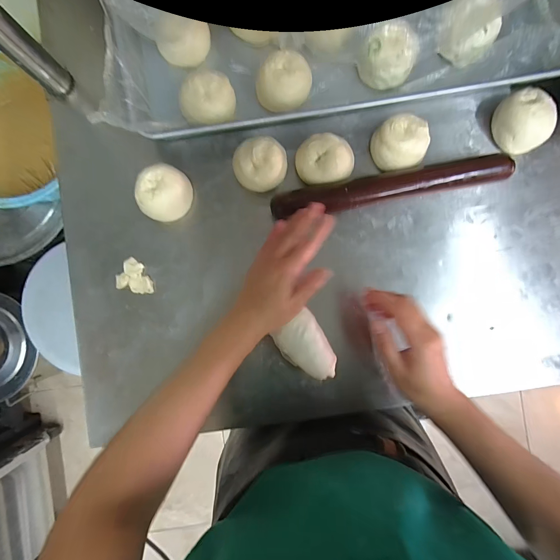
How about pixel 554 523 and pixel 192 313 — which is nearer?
pixel 554 523

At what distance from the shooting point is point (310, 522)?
230 millimetres

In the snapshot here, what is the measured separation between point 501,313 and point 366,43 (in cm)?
40.8

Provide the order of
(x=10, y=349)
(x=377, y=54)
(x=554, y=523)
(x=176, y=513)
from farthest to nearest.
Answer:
1. (x=176, y=513)
2. (x=10, y=349)
3. (x=377, y=54)
4. (x=554, y=523)

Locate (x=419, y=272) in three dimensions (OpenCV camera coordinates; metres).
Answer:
(0.200, -0.011, 0.463)

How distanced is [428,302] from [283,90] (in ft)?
1.15

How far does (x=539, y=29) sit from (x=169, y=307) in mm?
630

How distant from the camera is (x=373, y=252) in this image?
46.0cm

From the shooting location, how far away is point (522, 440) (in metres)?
1.29

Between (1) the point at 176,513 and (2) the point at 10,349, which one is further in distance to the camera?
(1) the point at 176,513

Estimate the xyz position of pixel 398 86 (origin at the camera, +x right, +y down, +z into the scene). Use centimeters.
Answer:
(16.7, -27.2, 45.5)

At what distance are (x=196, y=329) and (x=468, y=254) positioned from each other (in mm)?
403

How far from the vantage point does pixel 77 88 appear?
48.0 cm

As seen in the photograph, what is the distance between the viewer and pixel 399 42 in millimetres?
405

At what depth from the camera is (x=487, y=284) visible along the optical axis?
1.515ft

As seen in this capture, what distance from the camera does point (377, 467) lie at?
314 mm

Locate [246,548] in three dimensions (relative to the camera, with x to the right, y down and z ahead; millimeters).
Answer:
(-24, 193, 232)

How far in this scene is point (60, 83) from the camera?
0.45 metres

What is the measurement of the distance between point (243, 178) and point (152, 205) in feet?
0.40

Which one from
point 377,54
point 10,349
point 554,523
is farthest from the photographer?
point 10,349

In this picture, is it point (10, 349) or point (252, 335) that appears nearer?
point (252, 335)

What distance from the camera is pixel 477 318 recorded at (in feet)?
1.49

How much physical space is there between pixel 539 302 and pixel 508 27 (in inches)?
15.49
